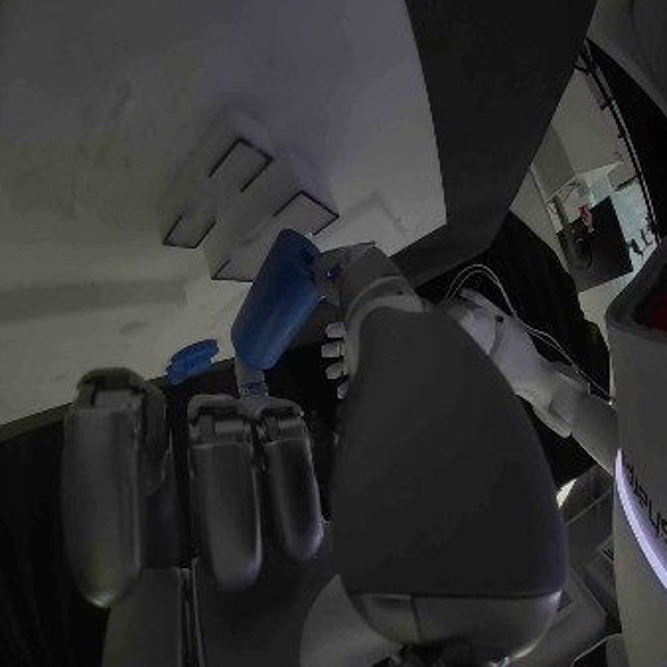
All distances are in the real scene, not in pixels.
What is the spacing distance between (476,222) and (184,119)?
396mm

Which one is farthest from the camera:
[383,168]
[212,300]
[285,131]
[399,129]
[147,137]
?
[212,300]

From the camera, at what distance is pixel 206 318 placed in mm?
238

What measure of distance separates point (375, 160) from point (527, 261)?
140.5 centimetres

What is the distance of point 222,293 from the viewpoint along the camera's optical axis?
8.20 inches

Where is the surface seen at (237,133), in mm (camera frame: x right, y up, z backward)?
(-32, 56, -80)

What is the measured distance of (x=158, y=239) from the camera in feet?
0.380

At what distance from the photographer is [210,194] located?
3.76 inches

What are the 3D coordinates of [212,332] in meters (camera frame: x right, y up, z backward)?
(-0.137, 0.003, -0.281)

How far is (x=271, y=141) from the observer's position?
0.332 feet

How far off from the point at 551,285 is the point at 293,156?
4.983ft

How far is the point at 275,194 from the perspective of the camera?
0.365 ft

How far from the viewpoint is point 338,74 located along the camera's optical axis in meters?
0.086

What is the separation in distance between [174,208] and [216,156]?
0.095 ft

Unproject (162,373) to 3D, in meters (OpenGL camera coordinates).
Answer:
(-0.236, -0.040, -0.318)

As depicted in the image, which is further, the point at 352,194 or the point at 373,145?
the point at 352,194

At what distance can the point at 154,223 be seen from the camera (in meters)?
0.106

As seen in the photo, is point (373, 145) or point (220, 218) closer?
point (220, 218)

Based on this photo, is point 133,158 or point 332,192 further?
point 332,192

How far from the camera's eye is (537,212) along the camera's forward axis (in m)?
1.166

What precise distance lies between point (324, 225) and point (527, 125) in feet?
0.598

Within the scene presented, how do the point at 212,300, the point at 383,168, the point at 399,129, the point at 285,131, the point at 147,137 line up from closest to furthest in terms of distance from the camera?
the point at 147,137, the point at 285,131, the point at 399,129, the point at 383,168, the point at 212,300

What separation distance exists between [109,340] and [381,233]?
8.93 inches
